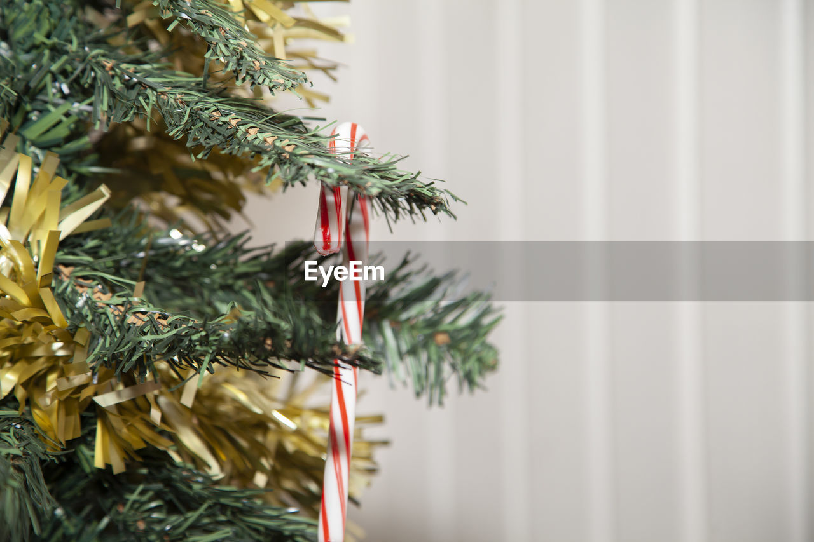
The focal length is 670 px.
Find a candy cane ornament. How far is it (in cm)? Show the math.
Position in the image: (336, 194)
Edges: (323, 254), (351, 122)
Span in the image = √((351 − 323)² + (254 − 122)²) = 135 px
Physical span ≈ 4.5 cm
Distance = focal length × physical span / span in the image = 670 × 4.5 / 135 = 22.3 cm
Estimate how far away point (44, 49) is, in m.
0.256
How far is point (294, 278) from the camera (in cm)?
31.6
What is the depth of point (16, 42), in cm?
25.7
